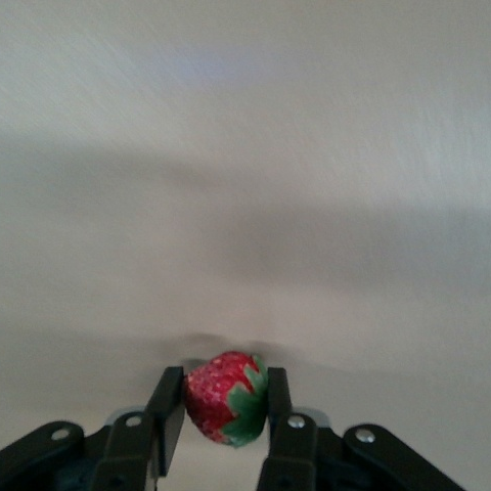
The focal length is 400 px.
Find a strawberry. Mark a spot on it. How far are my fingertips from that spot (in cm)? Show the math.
Where the fingertips would meet: at (227, 391), depth ≈ 16.4 cm
Strawberry: at (226, 388), depth ≈ 13.4 cm
Forward = object depth − fingertip depth = 13.4 − 16.4 = -3.0 cm
Right of the fingertips ≈ 0.2 cm
Down from the fingertips ≈ -1.2 cm
Total distance = √(forward² + right² + down²) = √((-3.0)² + 0.2² + (-1.2)²) = 3.2 cm
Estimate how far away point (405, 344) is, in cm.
16.4
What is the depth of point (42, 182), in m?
0.145
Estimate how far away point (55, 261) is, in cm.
15.1
